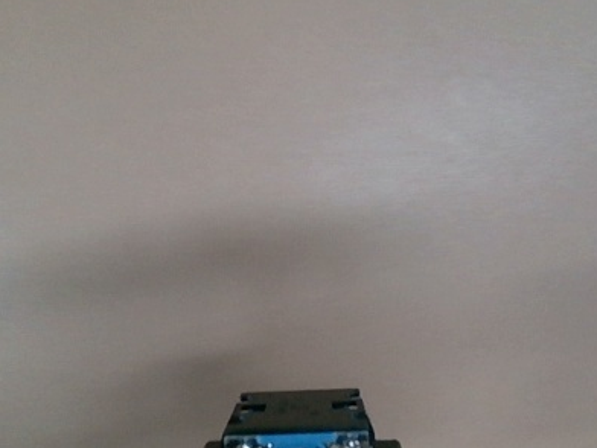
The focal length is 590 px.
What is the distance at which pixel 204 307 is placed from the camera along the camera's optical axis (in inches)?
11.03

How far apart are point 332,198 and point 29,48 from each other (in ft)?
0.503

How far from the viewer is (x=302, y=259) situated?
0.277 m

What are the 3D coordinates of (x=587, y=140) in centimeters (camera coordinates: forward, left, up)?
(26.7, -13.5, 3.9)

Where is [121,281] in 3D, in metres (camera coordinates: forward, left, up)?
(0.282, 0.083, -0.027)

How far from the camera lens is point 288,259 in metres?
0.277

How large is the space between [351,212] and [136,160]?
0.102 m

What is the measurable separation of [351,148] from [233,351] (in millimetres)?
110

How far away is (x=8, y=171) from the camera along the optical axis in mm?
283

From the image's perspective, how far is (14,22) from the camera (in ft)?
0.917

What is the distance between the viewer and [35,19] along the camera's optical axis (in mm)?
279

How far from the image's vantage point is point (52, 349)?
28.5 centimetres

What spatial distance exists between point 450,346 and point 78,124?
201mm

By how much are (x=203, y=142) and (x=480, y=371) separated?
169mm

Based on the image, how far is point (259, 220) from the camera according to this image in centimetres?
27.7

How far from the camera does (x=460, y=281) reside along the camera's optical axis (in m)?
0.273

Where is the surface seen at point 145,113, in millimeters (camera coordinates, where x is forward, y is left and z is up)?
(278, 69, 50)

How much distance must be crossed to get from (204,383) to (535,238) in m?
0.171
